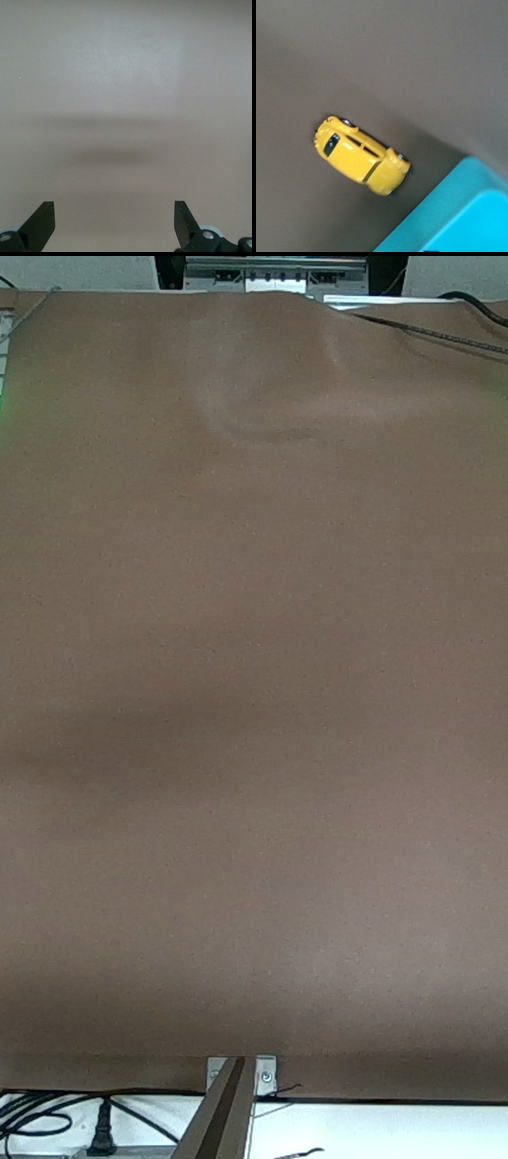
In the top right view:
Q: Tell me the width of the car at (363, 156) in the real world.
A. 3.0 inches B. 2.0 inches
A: B
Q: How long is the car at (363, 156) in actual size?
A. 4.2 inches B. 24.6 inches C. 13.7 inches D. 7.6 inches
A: A
